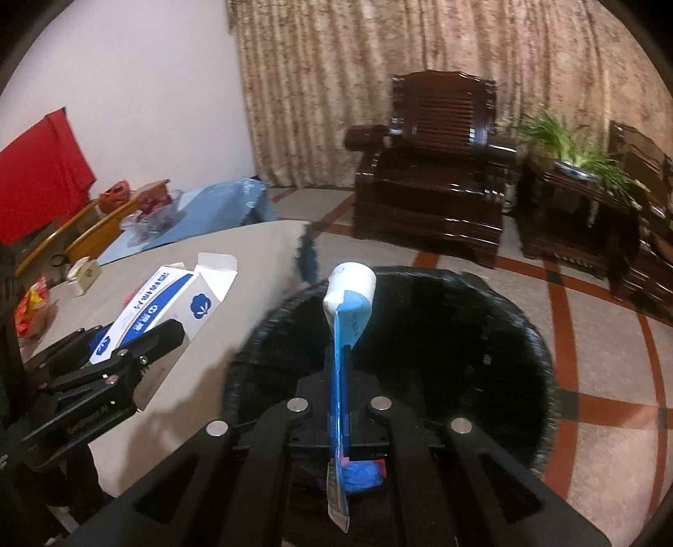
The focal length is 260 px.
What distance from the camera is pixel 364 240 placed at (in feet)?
4.784

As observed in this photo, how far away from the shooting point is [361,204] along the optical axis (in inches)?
52.49

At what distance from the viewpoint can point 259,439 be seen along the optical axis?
0.201 ft

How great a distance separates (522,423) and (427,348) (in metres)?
0.184

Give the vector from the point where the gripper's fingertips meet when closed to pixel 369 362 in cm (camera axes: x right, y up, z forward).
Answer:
(5.1, -8.1, 26.1)

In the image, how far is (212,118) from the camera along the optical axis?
1.812m

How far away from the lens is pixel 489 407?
26.1cm

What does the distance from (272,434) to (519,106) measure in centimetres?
198.0

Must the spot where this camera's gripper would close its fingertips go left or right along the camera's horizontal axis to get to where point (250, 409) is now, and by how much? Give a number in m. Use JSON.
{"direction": "left", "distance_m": 0.087}

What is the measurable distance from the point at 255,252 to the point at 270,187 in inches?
93.07

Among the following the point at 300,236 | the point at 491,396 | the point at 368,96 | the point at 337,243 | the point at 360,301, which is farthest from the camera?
the point at 368,96

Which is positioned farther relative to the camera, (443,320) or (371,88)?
(371,88)

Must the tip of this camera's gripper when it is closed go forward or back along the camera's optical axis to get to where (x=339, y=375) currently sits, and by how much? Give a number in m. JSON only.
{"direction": "back", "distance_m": 0.029}

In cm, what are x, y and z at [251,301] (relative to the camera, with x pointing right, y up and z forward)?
(-13.0, -2.2, 38.3)

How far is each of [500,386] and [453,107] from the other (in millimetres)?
1707

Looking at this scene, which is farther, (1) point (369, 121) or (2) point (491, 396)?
(1) point (369, 121)

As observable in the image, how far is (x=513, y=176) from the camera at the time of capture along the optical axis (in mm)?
1355

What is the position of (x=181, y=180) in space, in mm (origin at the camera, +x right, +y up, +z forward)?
(-1303, 893, 1760)

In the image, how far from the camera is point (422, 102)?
132.5 centimetres

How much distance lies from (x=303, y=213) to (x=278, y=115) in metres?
1.120

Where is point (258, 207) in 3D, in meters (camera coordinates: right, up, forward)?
(-0.350, 0.353, 1.080)

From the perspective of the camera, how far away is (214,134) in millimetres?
1904

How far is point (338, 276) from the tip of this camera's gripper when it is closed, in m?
0.045

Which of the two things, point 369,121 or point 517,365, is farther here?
point 369,121

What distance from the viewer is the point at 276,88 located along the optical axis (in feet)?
6.018

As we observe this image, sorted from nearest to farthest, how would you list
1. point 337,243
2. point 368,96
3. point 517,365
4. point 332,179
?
point 517,365
point 337,243
point 368,96
point 332,179

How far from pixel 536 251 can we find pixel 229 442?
5.180 ft
